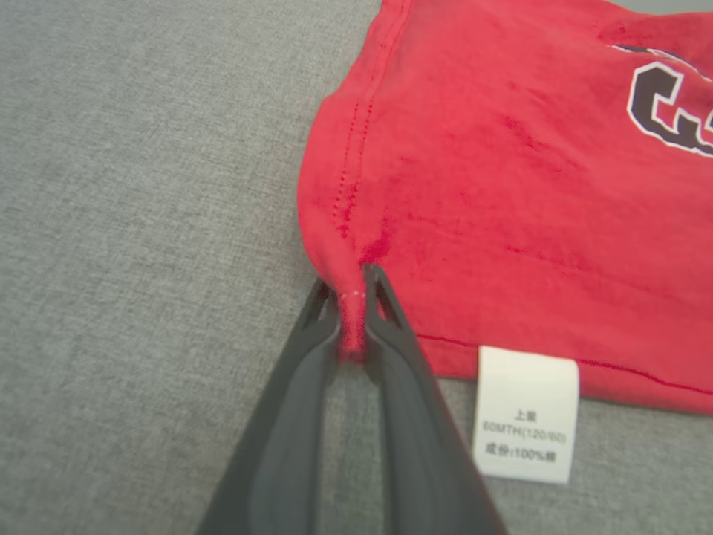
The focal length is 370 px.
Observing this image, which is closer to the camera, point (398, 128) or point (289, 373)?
point (289, 373)

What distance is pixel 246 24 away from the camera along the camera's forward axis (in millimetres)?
174

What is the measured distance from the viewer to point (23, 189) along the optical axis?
0.107 m

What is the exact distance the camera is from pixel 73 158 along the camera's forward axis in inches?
4.55

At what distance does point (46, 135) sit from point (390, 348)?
0.139m

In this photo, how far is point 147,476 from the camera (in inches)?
3.24

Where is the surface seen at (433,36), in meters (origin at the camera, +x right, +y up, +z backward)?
(0.038, 0.113, -0.174)

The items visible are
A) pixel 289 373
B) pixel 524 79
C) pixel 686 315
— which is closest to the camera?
pixel 289 373

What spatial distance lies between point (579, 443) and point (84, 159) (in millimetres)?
176

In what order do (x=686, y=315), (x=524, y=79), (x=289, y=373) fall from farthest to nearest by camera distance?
(x=524, y=79)
(x=686, y=315)
(x=289, y=373)

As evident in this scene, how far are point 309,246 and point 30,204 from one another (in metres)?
0.089

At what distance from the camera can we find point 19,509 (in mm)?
75

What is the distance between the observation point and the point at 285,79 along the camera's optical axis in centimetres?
15.3

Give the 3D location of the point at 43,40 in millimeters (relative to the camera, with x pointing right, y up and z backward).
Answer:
(-138, 100, -144)

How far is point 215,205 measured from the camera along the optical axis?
0.381 ft

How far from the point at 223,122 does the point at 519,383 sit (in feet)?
0.433

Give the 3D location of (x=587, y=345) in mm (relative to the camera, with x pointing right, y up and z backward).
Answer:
(72, -24, -115)

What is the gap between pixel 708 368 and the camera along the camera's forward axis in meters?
0.120

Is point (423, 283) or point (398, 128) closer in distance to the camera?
point (423, 283)

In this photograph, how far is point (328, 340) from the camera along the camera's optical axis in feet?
0.254

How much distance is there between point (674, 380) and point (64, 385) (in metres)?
0.175

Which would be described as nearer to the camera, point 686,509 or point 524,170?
point 686,509

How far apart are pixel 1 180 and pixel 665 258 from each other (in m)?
0.231
